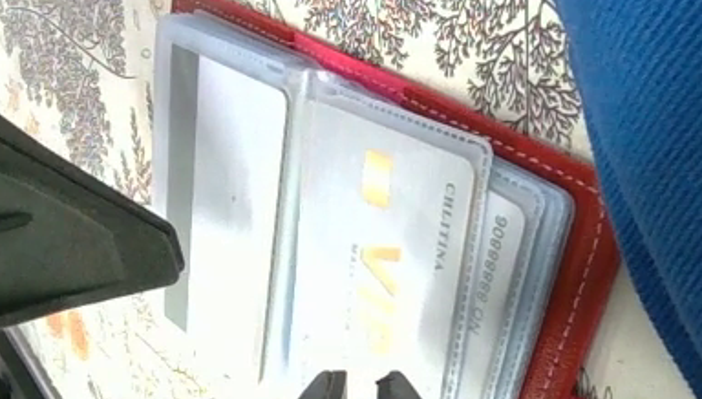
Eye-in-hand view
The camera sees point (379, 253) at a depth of 16.9 cm.
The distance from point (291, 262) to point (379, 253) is 3.3 cm.
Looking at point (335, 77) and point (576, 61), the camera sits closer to point (576, 61).
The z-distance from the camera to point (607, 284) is 13.6 cm.
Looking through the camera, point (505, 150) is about 15.1 cm away.
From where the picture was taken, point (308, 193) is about 18.5 cm away.
